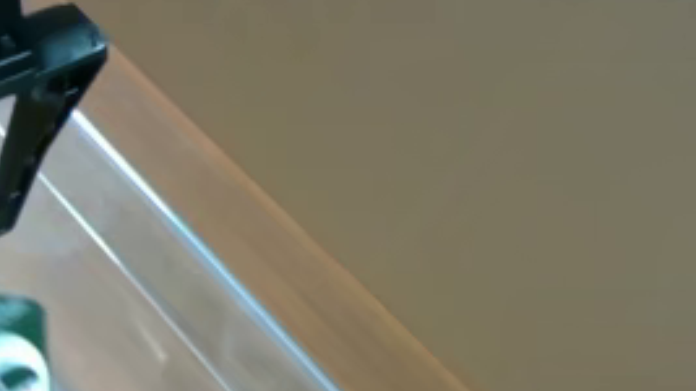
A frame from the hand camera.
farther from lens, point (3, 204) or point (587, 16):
point (587, 16)
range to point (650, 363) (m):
0.580
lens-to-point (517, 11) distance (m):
0.596
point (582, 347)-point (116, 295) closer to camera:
point (116, 295)
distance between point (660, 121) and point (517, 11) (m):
0.124
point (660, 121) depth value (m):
0.560
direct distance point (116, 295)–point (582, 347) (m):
0.350
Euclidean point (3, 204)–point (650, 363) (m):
0.471
